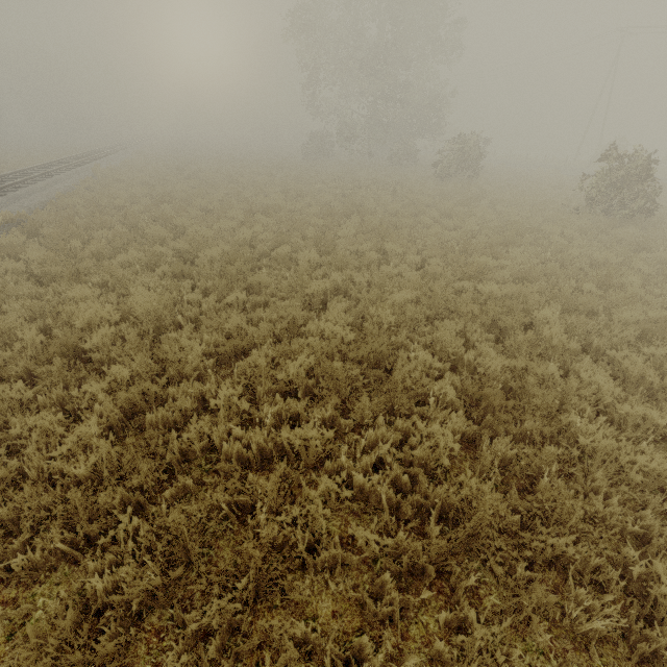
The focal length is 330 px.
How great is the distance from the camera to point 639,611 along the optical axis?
9.45 feet

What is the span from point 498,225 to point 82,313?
40.9 feet

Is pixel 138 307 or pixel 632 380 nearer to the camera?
pixel 632 380

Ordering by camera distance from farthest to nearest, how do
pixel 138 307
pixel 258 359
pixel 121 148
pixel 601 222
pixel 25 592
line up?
pixel 121 148 → pixel 601 222 → pixel 138 307 → pixel 258 359 → pixel 25 592

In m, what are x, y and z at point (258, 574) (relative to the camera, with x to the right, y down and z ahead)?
(-0.62, 2.02, 2.80)

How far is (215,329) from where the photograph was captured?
6355 mm

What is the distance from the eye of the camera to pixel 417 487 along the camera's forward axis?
3586mm

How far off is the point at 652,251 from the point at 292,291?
11.5 m

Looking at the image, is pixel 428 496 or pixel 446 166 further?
pixel 446 166

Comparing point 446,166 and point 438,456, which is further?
point 446,166

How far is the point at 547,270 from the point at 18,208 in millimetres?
18221

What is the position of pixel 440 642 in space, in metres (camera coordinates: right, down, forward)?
(0.82, 2.37, 2.55)

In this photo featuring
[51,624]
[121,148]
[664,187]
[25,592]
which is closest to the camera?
[51,624]

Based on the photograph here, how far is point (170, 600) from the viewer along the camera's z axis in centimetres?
289

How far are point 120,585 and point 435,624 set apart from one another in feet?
8.46

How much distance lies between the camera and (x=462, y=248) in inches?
409

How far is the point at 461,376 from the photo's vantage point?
18.2 feet

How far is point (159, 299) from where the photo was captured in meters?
6.14

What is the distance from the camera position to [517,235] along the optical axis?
11680mm

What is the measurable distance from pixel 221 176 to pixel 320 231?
14512mm

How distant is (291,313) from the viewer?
6.39 m
